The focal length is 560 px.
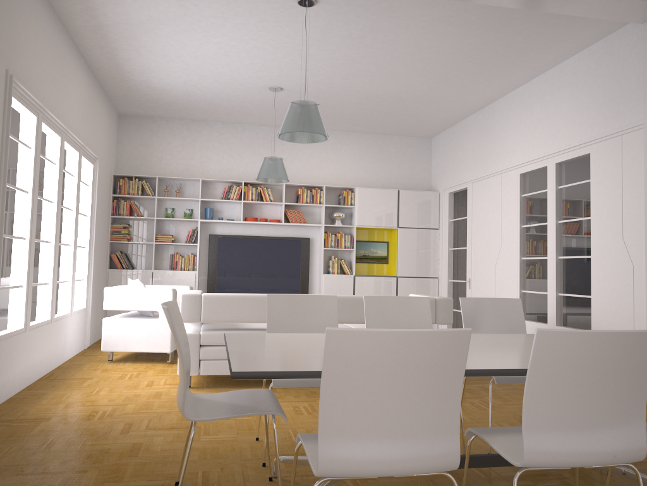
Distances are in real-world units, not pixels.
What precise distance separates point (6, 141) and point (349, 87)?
4378 mm

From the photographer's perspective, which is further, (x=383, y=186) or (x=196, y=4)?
(x=383, y=186)

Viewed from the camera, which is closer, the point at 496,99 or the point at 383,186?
the point at 496,99

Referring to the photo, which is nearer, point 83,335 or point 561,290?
point 561,290

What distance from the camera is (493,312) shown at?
399 centimetres

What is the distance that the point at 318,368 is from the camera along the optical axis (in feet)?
7.03

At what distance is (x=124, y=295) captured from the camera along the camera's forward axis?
6.26 m

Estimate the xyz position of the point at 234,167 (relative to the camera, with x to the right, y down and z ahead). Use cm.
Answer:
(-150, -107, 938)

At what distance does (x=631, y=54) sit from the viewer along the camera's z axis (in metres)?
5.28

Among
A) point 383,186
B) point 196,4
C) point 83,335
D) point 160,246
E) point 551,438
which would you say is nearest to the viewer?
point 551,438

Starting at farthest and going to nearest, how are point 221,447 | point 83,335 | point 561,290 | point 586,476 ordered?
1. point 83,335
2. point 561,290
3. point 221,447
4. point 586,476

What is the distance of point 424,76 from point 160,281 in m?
4.95

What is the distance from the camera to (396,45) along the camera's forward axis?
5.98 m

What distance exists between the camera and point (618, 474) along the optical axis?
9.21ft

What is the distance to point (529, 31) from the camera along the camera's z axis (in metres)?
5.55

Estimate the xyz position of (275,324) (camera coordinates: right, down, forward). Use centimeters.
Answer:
(-31, 61, 363)

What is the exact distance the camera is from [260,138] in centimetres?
948

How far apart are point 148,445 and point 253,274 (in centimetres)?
577

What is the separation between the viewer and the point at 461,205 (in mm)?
9548

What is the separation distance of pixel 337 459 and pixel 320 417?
5.4 inches

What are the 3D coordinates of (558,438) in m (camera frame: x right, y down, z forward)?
(0.79, 0.70, 1.88)

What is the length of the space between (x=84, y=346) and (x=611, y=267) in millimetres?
6227

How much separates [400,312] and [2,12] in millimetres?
3580
